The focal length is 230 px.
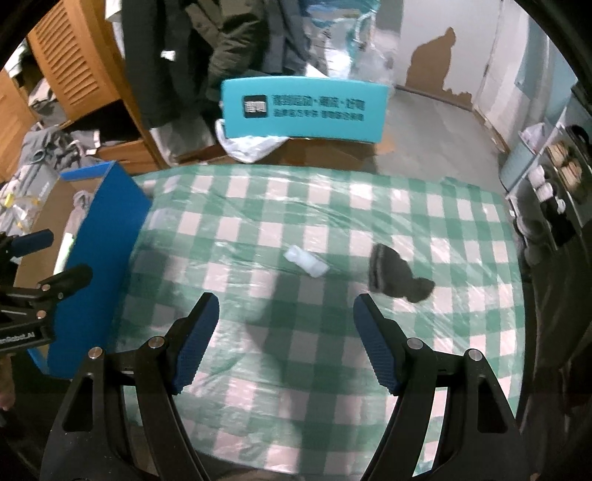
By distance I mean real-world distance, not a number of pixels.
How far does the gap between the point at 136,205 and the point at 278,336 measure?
0.928ft

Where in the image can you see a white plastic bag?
(251,147)

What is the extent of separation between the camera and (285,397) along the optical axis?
0.680ft

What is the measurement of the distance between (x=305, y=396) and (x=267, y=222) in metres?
0.23

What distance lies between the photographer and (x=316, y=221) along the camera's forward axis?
305 mm

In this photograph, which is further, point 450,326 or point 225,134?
point 225,134

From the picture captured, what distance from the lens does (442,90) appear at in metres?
1.04

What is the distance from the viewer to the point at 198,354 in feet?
0.27

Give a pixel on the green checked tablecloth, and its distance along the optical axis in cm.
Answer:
(333,207), 30.8 cm

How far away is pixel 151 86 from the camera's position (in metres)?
0.41

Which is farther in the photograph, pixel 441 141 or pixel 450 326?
pixel 441 141

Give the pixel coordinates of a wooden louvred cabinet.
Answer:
(74, 63)

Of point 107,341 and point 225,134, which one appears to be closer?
point 107,341

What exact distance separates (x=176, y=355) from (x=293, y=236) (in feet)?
0.79

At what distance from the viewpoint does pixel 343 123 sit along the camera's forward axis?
42.3 cm

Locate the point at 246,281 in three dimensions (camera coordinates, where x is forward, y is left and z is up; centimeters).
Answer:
(27.8, 5.0, -5.2)

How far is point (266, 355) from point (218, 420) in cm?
10.2

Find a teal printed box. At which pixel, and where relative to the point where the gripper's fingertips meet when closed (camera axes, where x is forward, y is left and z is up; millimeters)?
[303,107], offset (278, -34, 303)

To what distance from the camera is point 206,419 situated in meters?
0.19

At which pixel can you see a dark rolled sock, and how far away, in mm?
[397,272], 234 mm

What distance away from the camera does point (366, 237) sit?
0.955 ft

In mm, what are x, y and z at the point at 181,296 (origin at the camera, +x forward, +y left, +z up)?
(263, 135, -73)
